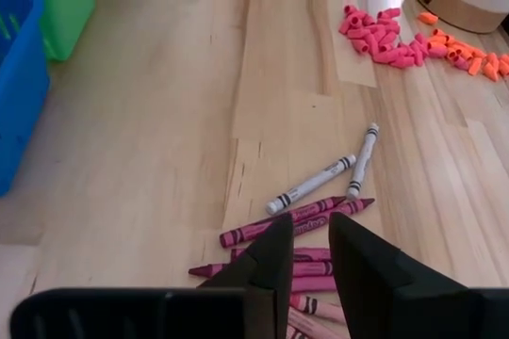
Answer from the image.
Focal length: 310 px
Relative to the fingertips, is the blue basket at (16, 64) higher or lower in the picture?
In the picture, the blue basket at (16, 64) appears higher than the fingertips.
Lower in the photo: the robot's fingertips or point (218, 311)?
In the photo, point (218, 311) appears lower than the robot's fingertips.
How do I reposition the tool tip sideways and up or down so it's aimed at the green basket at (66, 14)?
To point right at the green basket at (66, 14), I need to shift 156 mm left and 83 mm up.
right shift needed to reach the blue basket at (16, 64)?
Nope
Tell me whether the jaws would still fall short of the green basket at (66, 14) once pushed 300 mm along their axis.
Nope
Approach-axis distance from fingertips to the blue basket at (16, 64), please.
The forward distance from the fingertips along the tool axis to the blue basket at (16, 64) is 61 mm.
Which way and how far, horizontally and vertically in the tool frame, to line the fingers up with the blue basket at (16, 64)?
The alignment correction needed for the blue basket at (16, 64) in the gripper's own frame is 143 mm left and 53 mm up.
